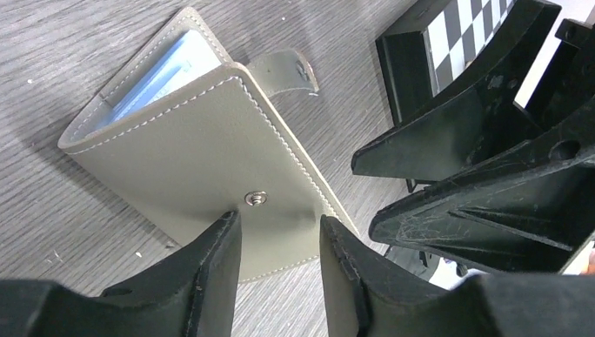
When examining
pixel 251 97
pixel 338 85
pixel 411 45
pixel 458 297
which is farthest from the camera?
pixel 411 45

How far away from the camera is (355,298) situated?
7.4cm

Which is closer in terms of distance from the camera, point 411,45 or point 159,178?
point 159,178

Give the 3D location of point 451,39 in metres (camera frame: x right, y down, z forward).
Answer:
(0.134, -0.112, 0.330)

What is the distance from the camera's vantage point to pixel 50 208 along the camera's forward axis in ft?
0.43

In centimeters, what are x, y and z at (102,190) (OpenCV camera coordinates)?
(-7.7, 0.9, 14.5)

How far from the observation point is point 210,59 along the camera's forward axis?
0.579 feet

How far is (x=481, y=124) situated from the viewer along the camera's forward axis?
0.20 meters

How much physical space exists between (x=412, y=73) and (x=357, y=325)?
272 mm

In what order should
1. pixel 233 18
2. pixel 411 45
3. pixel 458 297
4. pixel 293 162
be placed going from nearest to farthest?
pixel 458 297 → pixel 293 162 → pixel 233 18 → pixel 411 45

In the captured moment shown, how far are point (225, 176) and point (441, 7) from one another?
271 mm

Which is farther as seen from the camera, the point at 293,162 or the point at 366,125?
the point at 366,125

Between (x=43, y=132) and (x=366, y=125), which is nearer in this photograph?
(x=43, y=132)

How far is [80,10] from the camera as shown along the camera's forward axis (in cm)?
13.4

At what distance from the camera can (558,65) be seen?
180 mm

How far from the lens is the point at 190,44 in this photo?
0.17 m

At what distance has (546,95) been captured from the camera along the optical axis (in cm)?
18.4

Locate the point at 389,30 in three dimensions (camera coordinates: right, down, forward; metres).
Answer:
(0.074, -0.111, 0.308)

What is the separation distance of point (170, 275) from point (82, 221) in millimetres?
79

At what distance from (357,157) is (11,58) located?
0.16m

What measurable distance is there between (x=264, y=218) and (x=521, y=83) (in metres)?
0.15

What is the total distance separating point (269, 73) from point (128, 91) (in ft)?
0.23

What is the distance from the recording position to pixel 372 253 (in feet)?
0.33
